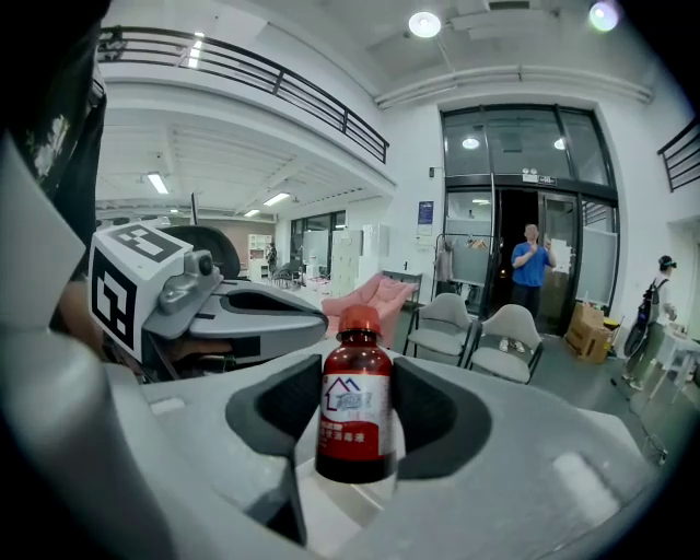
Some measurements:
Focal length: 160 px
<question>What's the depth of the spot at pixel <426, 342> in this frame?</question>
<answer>122.2 centimeters</answer>
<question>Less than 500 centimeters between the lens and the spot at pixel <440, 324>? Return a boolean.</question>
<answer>true</answer>
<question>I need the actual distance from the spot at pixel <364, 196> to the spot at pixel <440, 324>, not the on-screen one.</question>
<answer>318.5 centimeters</answer>
